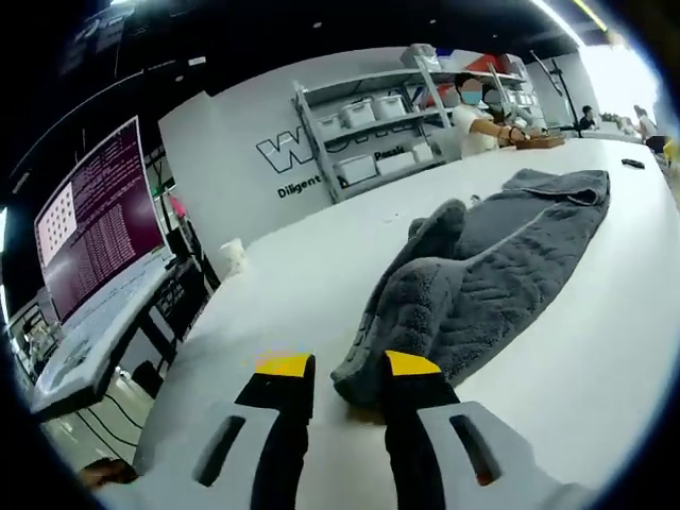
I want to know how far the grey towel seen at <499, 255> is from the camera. 0.19 metres
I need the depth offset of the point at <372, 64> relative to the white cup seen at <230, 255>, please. 1.74 metres
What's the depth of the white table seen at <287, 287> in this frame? 0.37 metres
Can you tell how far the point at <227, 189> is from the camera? 2.36 metres
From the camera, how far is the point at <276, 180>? 2.52 metres
